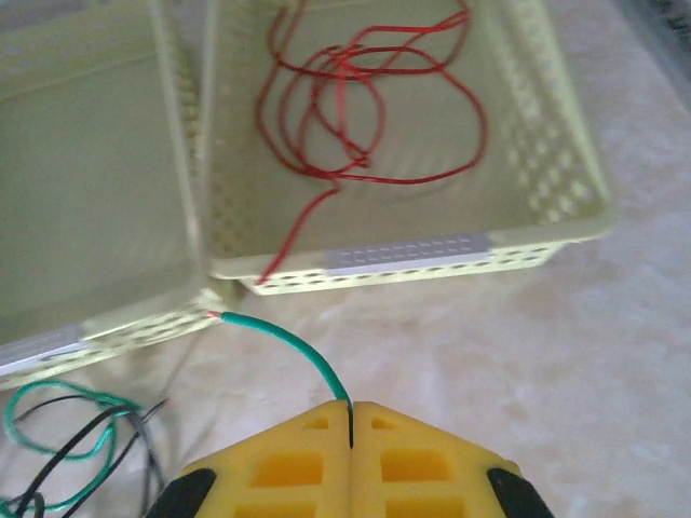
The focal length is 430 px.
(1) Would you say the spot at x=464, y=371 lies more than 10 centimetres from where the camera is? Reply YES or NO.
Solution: YES
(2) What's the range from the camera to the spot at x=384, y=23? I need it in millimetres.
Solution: 363 millimetres
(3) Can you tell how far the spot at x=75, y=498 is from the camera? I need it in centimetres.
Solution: 25.0 centimetres
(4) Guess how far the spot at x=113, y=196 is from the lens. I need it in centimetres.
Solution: 32.4 centimetres
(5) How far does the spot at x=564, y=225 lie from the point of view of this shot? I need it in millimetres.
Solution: 200 millimetres
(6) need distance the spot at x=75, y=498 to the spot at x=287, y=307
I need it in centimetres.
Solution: 16.8 centimetres
